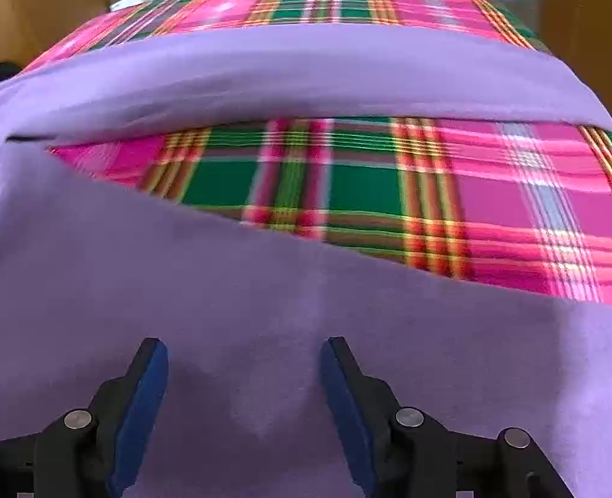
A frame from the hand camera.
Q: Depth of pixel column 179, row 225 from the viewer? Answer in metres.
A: 0.167 metres
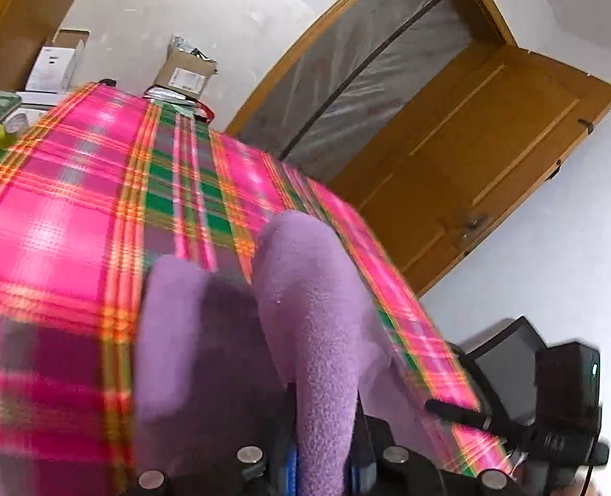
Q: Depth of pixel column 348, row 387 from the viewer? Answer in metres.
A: 0.088 metres
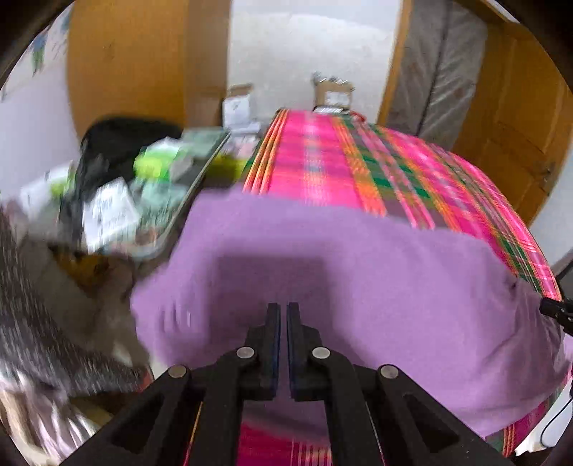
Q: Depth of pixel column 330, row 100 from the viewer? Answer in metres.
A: 0.979 metres
